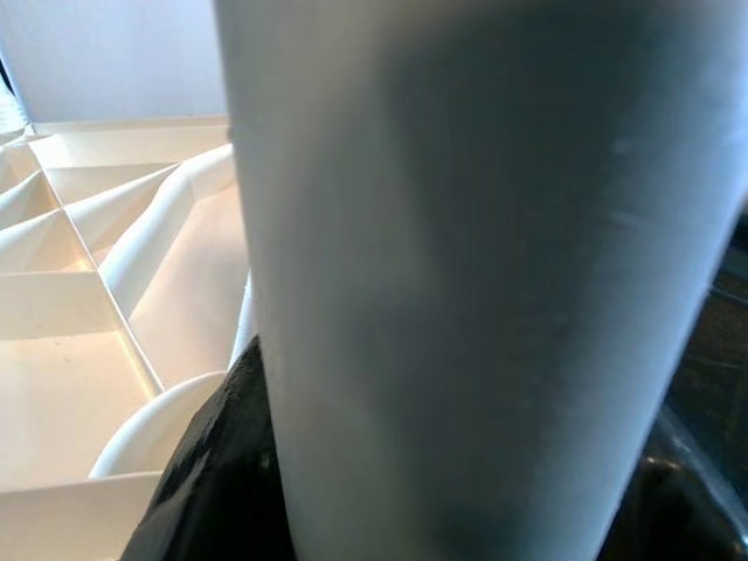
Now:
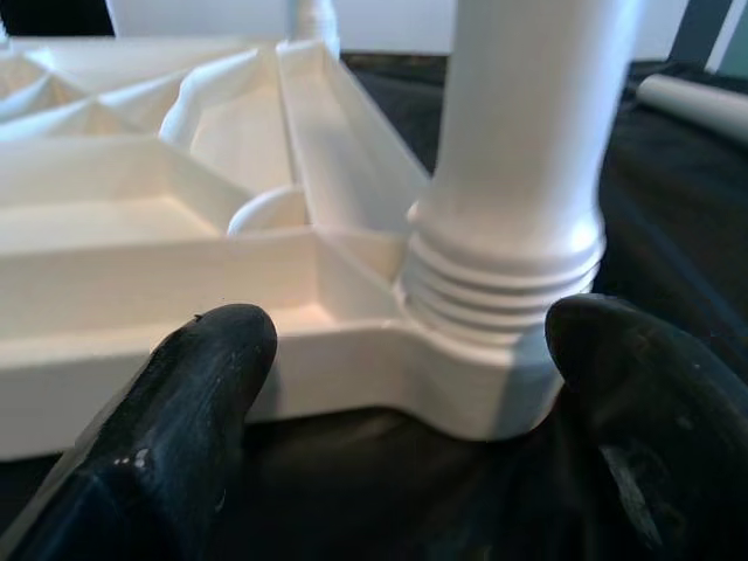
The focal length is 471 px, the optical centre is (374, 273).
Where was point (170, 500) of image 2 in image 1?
on the gripper
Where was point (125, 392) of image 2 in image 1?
on the gripper
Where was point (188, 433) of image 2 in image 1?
on the gripper
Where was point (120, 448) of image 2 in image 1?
on the gripper
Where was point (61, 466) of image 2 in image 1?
on the gripper
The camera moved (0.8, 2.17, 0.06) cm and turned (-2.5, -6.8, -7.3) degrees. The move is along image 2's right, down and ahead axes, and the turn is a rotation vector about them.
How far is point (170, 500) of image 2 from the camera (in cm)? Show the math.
Same point in image 1: it moves with the camera, so can't triangulate
Depth ≈ 5.9 cm
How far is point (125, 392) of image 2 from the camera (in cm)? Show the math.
Same point in image 1: it moves with the camera, so can't triangulate
Depth ≈ 6.6 cm
